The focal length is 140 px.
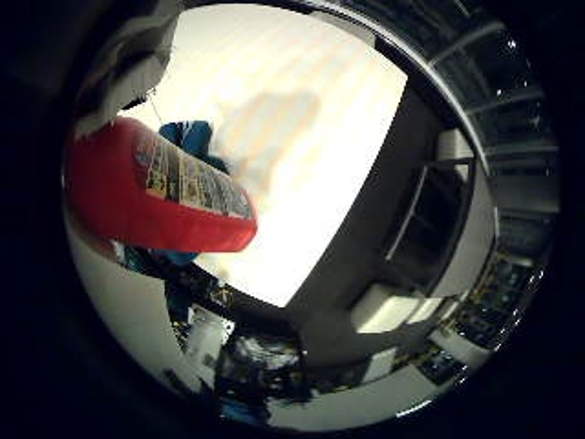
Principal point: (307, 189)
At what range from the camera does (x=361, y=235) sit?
1.048 m

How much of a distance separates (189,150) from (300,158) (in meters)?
0.251

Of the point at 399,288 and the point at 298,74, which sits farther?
the point at 399,288

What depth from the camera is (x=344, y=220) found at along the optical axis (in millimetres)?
1023

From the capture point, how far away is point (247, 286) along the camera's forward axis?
298 mm

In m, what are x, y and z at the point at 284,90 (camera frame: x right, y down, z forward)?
(-0.069, -0.244, 0.315)

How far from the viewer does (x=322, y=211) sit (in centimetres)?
33.4

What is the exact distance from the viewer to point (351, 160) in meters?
0.348

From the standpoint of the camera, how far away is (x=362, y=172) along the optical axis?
1.162ft

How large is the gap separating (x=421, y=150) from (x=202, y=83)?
5.656ft

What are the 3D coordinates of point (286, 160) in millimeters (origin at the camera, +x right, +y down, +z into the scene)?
(-57, -56, 318)

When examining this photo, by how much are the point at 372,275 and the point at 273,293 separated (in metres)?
1.167

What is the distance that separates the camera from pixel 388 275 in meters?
1.110

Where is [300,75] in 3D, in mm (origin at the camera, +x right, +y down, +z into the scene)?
(-28, -300, 322)

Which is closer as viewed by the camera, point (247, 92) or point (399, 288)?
point (247, 92)

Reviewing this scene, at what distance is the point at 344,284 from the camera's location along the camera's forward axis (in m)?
1.031

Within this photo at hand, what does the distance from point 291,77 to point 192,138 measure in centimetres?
29.3

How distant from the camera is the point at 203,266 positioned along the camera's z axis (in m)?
0.277

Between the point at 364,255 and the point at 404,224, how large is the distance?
427 millimetres

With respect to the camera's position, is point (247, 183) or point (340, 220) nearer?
point (247, 183)

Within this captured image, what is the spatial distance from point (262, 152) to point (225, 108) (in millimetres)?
158
